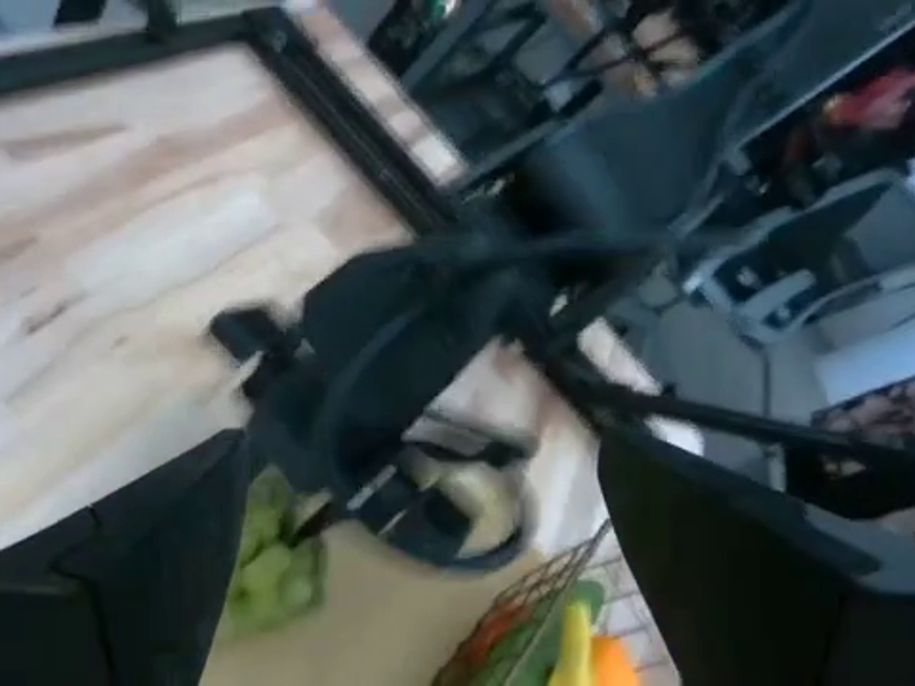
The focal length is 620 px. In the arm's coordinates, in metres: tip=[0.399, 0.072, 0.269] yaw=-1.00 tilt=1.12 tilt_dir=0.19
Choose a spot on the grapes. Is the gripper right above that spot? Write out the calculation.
Grapes: at (267, 553)
Going straight down, the gripper lands at: (37, 670)
Error right in the picture: about 0.097 m
Error up in the picture: about 0.066 m
Picture right, in the arm's axes = (cos(yaw), sin(yaw)) = (cos(-1.00), sin(-1.00)) = (0.540, -0.841)
Picture up, in the arm's axes = (-sin(yaw), cos(yaw)) = (0.841, 0.540)
Move = error right * picture right + error up * picture up = 0.097 * (0.540, -0.841) + 0.066 * (0.841, 0.540) = (0.108, -0.046) m
Goal = tip + move = (0.399, 0.072) + (0.108, -0.046) = (0.507, 0.026) m
Distance to move = sqrt(0.108^2 + (-0.046)^2) = 0.117 m
Lined up (within 0.02 m)? 0.117 >= 0.02, so no
